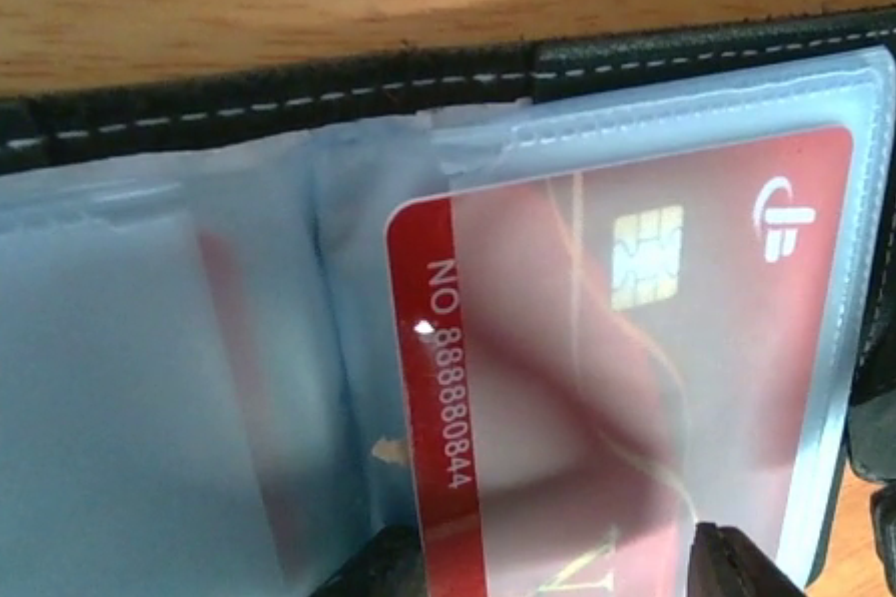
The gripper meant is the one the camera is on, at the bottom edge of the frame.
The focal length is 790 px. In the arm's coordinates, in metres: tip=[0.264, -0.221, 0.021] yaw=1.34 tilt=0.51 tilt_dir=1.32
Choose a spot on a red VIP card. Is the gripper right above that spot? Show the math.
Red VIP card: at (610, 327)
Going straight down, the gripper lands at: (543, 542)
Gap right in the picture ~ 0.009 m
Gap up in the picture ~ 0.029 m
Picture right, in the arm's axes = (cos(yaw), sin(yaw)) = (cos(1.34), sin(1.34)) = (0.229, 0.973)
Picture up, in the arm's axes = (-sin(yaw), cos(yaw)) = (-0.973, 0.229)
Move = gap right * picture right + gap up * picture up = 0.009 * (0.229, 0.973) + 0.029 * (-0.973, 0.229) = (-0.026, 0.015) m
New position = tip + move = (0.264, -0.221) + (-0.026, 0.015) = (0.238, -0.206) m
Length of the move = sqrt((-0.026)**2 + 0.015**2) = 0.030 m
Lined up (within 0.02 m)? 0.030 >= 0.02, so no
